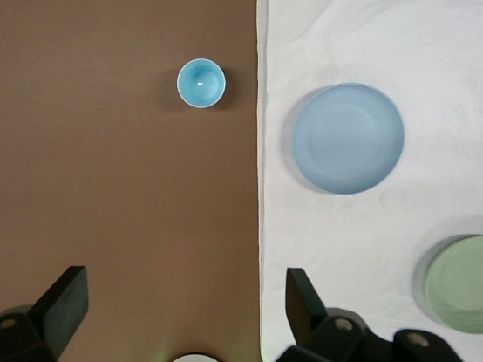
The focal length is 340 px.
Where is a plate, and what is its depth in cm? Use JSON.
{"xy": [349, 130], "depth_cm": 60.9}
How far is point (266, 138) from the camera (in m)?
0.622
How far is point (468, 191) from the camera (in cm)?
62.1
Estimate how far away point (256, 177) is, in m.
0.634
